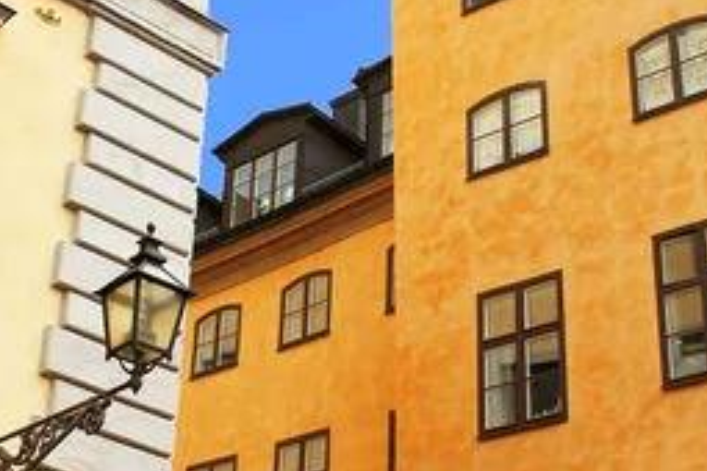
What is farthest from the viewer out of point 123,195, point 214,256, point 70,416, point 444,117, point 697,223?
point 214,256

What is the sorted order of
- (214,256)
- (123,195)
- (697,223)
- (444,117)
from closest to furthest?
1. (123,195)
2. (697,223)
3. (444,117)
4. (214,256)

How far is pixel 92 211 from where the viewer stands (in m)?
9.64

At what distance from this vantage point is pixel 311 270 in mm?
23166

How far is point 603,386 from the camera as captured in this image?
54.1 feet

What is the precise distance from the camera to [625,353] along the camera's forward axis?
16.4 metres

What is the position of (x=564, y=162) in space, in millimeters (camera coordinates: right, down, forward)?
(2576, -906, 18116)

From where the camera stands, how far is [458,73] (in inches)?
794

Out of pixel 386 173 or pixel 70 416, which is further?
pixel 386 173

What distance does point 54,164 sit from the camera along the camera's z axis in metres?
9.61

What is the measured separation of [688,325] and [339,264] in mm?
7683

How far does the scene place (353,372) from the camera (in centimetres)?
2144

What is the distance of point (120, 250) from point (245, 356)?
13.9 metres

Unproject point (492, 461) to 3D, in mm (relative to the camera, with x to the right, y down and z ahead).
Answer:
(1590, 2607, 17110)

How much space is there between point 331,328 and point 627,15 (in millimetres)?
6791

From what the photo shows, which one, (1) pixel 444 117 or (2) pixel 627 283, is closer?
(2) pixel 627 283

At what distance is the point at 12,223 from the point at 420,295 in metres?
10.2

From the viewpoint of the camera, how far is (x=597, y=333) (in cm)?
1678

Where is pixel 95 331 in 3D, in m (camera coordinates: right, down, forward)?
(-1.66, 0.61, 9.30)

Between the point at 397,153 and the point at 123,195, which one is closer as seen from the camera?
the point at 123,195

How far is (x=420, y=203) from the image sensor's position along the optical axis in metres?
19.6

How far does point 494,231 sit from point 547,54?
2.50 metres

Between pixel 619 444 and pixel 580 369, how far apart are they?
41.0 inches
